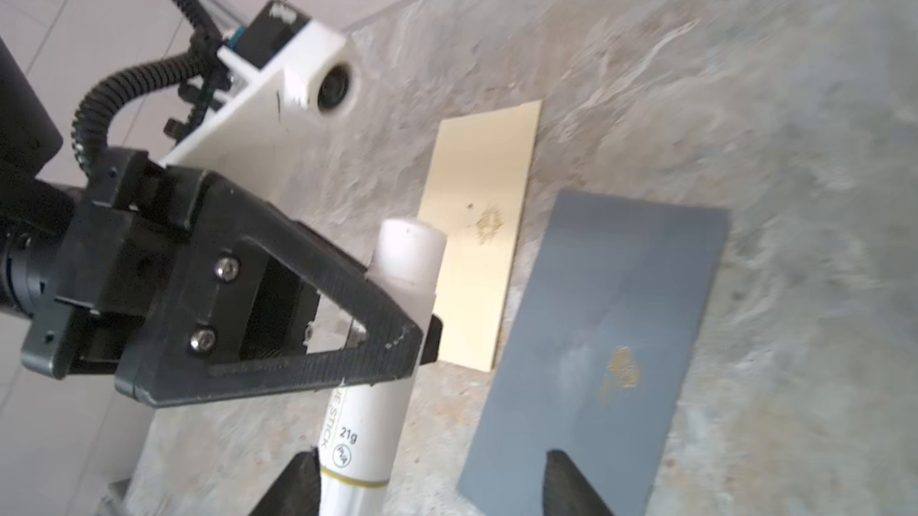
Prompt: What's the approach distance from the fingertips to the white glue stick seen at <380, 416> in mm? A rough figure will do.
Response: 29mm

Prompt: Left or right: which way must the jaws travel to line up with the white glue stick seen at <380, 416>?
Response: left

